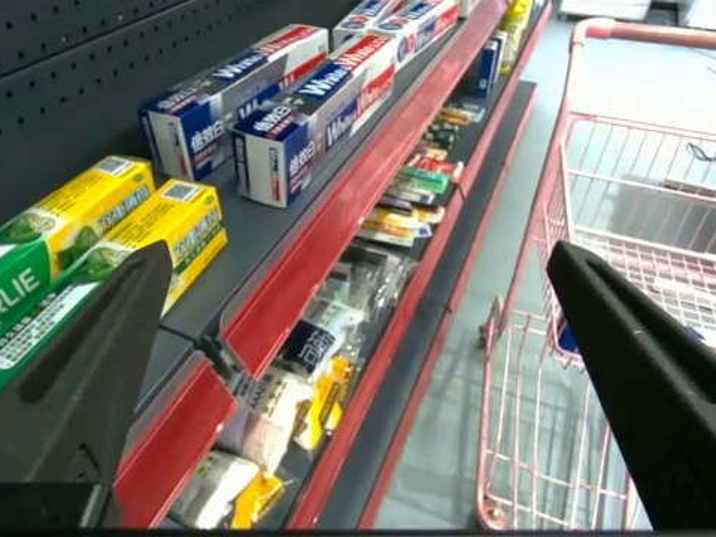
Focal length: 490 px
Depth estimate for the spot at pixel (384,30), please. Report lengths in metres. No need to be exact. Roughly 0.54 m from the viewpoint.
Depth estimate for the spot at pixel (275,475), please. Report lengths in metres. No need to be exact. Roughly 0.62 m from the viewpoint.
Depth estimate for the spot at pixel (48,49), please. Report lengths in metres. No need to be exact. Roughly 0.44 m from the viewpoint.
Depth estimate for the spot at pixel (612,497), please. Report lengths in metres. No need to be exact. Roughly 1.13 m from the viewpoint.
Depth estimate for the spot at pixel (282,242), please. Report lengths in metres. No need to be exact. Roughly 0.33 m from the viewpoint.
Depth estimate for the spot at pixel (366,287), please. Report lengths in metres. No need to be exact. Roughly 0.82 m from the viewpoint.
